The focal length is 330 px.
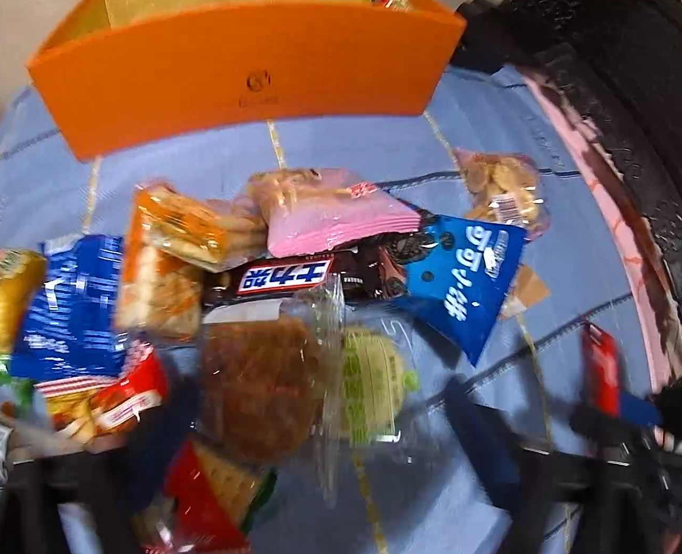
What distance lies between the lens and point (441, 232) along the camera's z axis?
18.0 centimetres

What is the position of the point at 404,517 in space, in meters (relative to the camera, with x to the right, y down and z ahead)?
(0.043, 0.149, 0.161)

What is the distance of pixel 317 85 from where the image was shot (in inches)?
8.90

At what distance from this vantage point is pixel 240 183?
0.223m

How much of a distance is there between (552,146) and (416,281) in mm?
335

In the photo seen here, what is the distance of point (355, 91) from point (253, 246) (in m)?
0.175

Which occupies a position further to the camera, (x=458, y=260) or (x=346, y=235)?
(x=458, y=260)

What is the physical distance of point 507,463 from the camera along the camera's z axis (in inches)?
2.57

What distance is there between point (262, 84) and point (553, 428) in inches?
13.81

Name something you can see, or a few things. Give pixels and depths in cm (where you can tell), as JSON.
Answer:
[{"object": "green bun", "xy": [371, 381], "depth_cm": 15.1}, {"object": "open orange box", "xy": [245, 69], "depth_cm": 19.2}, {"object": "clear-wrapped brown pastry", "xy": [260, 386]}]

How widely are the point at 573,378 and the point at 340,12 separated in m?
0.333

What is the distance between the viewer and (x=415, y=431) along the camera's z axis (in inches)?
7.20

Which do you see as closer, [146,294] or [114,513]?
[114,513]

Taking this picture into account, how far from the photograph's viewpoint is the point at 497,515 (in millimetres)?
168

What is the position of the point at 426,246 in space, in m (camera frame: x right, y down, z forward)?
(0.048, -0.017, 0.178)

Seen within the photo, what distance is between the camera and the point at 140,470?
63 mm

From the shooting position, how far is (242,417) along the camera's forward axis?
0.422 feet
